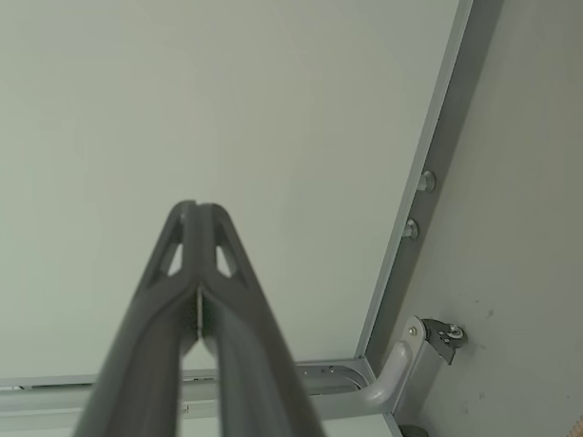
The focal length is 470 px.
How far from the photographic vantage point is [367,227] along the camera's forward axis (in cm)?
83.1

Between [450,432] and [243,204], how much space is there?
20.03 inches

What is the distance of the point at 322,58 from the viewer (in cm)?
64.2

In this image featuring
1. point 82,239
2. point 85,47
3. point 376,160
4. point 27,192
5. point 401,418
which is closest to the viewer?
point 85,47

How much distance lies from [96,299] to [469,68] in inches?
27.55

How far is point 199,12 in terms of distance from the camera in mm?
561

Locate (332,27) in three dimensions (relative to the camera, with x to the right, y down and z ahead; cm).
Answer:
(5.4, -25.2, 62.1)

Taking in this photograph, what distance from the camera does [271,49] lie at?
615mm

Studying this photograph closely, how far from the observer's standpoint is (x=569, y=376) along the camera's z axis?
641mm

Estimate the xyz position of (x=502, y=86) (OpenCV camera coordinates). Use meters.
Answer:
(0.287, -0.184, 0.707)

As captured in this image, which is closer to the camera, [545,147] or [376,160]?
[545,147]

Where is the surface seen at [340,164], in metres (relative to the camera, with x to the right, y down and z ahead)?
(0.072, -0.083, 0.746)

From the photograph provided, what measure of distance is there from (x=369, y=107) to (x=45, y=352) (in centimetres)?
68.9

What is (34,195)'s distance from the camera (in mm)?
621

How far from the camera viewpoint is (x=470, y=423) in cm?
81.3

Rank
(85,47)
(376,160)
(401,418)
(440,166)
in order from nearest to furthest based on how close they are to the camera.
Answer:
(85,47) < (376,160) < (440,166) < (401,418)

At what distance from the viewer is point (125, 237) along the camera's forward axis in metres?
0.709

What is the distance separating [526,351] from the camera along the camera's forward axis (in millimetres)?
699

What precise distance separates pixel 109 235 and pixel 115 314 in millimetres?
163

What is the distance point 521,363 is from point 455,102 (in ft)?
1.282

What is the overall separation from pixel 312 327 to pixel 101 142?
0.538m

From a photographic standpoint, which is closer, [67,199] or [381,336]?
[67,199]
